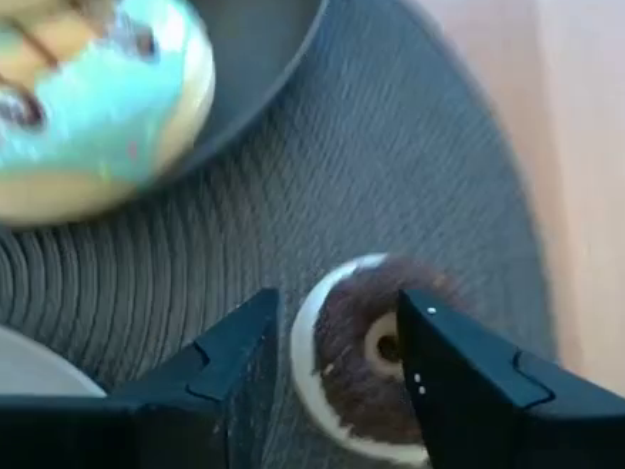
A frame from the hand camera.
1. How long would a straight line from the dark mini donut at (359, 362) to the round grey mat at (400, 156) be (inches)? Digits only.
3.0
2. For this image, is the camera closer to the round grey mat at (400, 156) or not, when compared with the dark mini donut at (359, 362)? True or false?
false
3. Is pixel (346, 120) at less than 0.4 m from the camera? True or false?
true
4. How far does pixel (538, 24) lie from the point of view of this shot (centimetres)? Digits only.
17.7
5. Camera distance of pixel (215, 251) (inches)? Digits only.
5.7
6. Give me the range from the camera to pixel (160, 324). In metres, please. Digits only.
0.138
